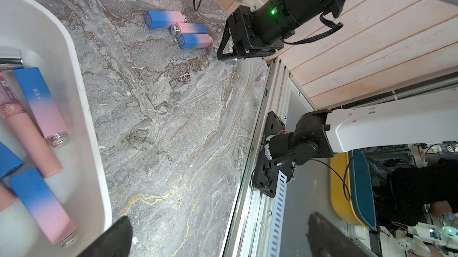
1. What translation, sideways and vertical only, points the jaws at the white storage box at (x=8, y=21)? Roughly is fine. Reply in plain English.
0.20 m left and 0.09 m up, roughly.
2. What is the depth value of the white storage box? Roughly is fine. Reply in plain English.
The depth is 0.17 m.
